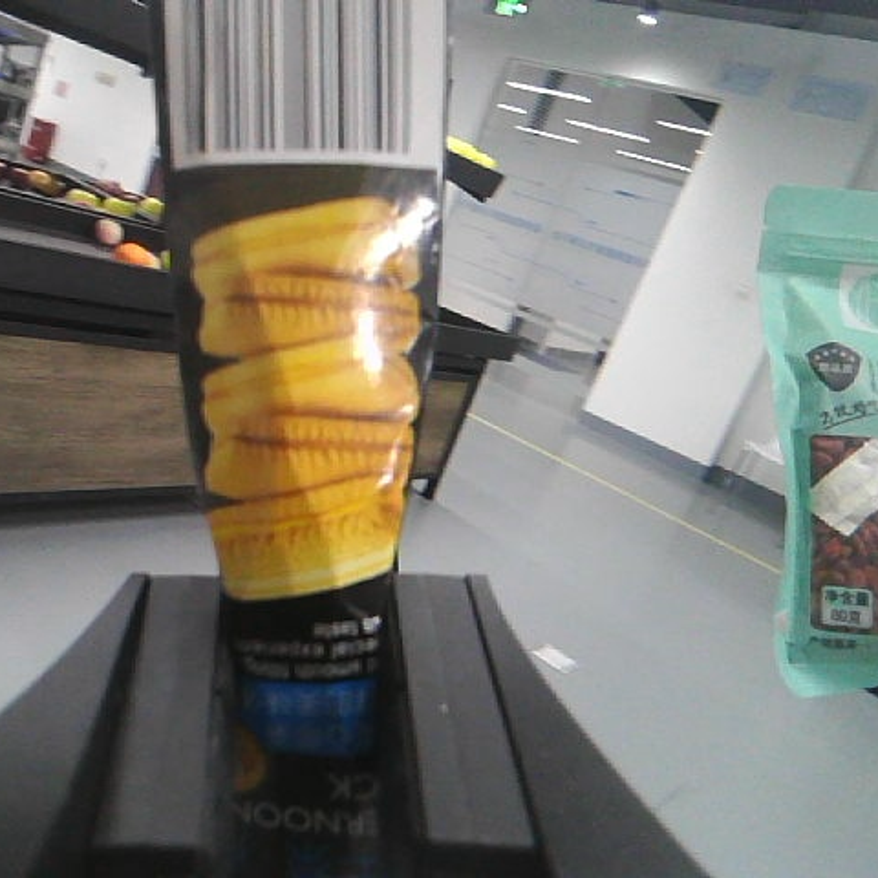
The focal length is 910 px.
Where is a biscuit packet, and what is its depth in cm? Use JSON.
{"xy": [838, 246], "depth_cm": 34.8}
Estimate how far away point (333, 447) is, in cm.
8.8
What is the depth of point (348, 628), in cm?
9.4
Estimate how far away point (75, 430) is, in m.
2.417
